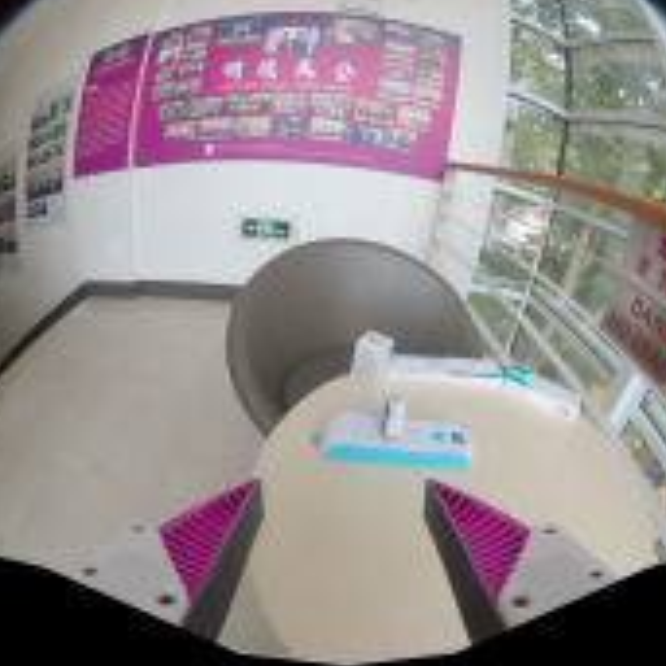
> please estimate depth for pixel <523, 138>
around 1.91 metres
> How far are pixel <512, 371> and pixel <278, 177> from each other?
around 1.97 metres
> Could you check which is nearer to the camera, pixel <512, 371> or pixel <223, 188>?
pixel <512, 371>
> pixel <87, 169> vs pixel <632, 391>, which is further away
pixel <87, 169>
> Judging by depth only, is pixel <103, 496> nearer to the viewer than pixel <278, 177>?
yep
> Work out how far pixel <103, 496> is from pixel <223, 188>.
around 1.94 metres
